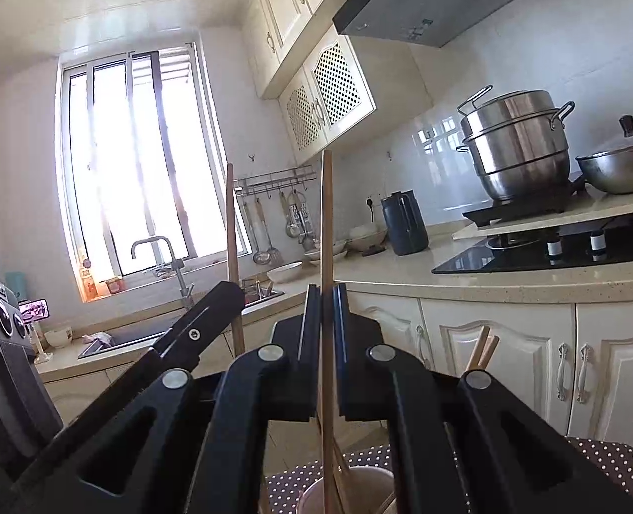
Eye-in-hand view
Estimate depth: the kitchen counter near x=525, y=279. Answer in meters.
It's about 0.481 m away.

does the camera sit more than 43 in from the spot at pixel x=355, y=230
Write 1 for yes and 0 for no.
1

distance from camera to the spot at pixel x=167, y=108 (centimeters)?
About 146.8 cm.

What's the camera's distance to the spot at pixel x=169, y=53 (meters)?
Somewhere near 1.449 m.

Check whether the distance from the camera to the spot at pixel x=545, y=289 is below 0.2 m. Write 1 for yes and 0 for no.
0

